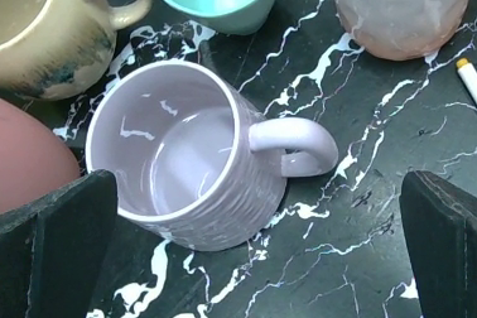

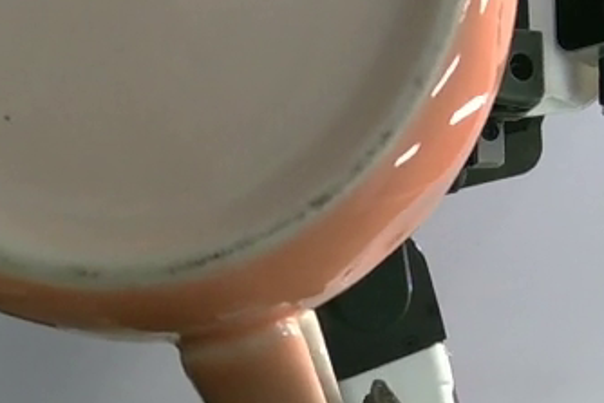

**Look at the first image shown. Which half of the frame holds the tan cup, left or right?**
left

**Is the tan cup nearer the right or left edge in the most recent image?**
left

